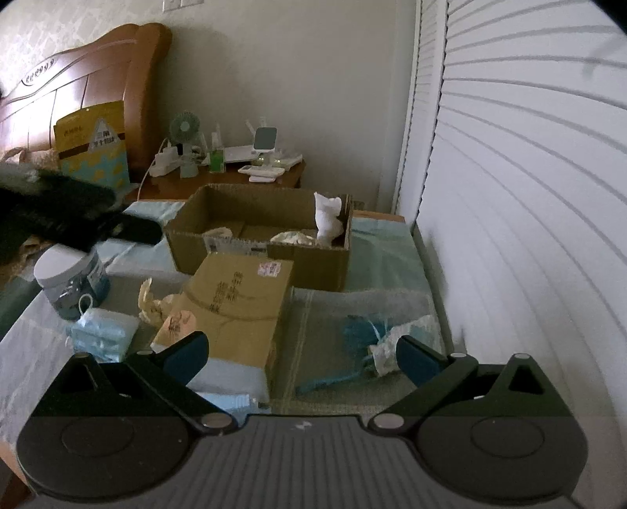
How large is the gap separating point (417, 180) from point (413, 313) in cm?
31.7

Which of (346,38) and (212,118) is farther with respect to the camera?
(212,118)

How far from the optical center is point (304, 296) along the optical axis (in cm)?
33.7

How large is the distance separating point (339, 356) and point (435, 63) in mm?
484

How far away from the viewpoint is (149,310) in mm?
267

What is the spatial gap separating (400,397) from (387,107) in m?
0.909

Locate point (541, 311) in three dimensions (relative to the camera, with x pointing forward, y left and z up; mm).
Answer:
(147, -160, -29)

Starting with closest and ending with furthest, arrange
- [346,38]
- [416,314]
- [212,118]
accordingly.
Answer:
[416,314]
[346,38]
[212,118]

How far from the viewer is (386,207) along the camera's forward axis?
103.2 centimetres

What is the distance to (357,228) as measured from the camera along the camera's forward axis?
462 millimetres

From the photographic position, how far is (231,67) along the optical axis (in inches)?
32.15

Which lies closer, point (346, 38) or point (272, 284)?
point (272, 284)

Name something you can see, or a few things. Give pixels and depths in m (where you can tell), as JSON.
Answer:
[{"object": "wooden nightstand", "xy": [235, 176], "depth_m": 0.825}, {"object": "wooden headboard", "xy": [78, 90]}, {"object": "closed carton", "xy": [235, 309], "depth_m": 0.235}, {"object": "open cardboard box", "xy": [306, 262], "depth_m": 0.323}, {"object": "white plush", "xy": [327, 219], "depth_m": 0.389}, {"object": "white-lidded jar", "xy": [71, 278], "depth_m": 0.266}]

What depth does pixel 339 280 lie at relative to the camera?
334 millimetres

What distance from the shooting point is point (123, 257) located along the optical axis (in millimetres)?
393

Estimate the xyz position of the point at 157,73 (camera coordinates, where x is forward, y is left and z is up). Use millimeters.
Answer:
(769, 523, 699)

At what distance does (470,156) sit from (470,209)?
2.58 inches

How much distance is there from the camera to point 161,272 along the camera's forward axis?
36.8 centimetres
